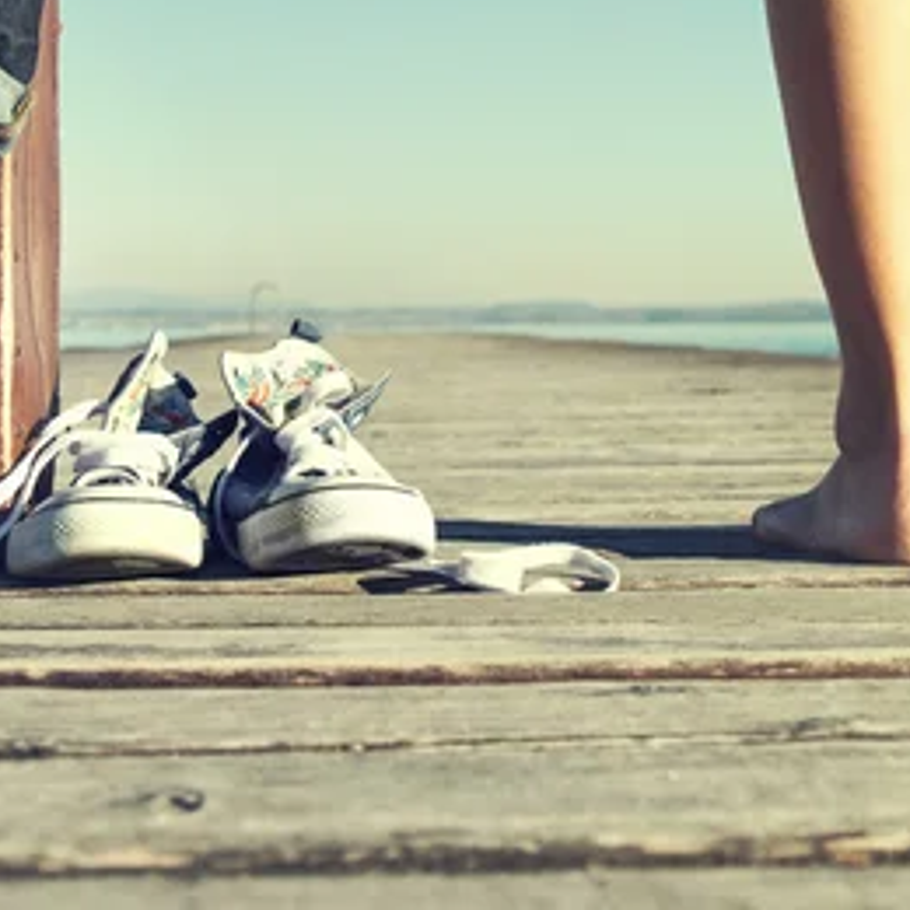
1. Quick check: width of the white sneaker at [309, 470]? Reply in plain English.
A gripper closing on the white sneaker at [309, 470] needs an opening of about 0.11 m.
